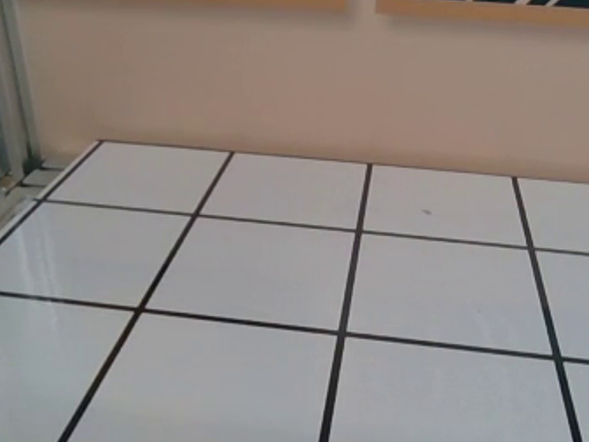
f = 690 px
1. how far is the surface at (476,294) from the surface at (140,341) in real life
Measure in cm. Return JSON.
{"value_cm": 17.1}
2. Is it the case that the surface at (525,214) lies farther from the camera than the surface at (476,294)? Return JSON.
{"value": true}
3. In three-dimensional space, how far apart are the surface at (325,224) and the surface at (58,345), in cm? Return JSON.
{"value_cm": 17.3}
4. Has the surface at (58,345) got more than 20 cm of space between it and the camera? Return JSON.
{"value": true}
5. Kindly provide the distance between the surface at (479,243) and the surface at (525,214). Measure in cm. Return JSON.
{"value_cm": 5.1}
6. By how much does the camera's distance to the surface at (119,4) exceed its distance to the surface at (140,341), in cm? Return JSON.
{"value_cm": 16.4}
